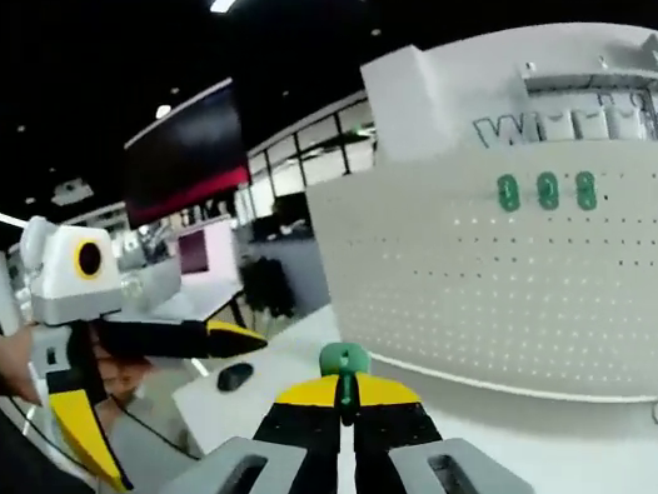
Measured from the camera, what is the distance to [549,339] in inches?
10.04

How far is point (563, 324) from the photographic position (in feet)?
0.777

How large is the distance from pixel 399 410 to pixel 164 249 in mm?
4861

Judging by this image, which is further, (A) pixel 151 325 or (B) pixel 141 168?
(B) pixel 141 168

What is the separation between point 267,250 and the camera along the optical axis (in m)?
2.875

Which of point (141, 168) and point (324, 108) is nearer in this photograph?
point (141, 168)

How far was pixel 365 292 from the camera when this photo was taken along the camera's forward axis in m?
0.487

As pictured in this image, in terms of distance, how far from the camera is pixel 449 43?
203.0 centimetres

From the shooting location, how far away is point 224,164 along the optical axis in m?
0.696

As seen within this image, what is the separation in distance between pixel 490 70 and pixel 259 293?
3.491 m

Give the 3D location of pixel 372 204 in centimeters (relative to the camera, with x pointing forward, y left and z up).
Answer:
(41.8, -6.9, 6.8)

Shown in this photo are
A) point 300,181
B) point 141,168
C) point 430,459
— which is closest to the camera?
point 430,459

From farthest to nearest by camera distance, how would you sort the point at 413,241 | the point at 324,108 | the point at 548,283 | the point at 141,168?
the point at 324,108
the point at 141,168
the point at 413,241
the point at 548,283

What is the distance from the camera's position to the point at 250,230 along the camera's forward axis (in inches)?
123.79

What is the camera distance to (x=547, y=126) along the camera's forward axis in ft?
4.222

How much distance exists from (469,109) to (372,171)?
261.4 cm

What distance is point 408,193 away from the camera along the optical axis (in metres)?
0.365

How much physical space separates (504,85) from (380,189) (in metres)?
2.657

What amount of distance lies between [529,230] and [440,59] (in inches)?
116.53

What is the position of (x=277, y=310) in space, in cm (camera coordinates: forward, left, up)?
(282.4, 57.5, -69.8)

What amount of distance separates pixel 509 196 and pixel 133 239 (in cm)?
538.2

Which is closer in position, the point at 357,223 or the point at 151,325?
the point at 151,325

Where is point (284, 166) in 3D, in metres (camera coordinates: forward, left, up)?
(5.113, 0.902, 1.603)
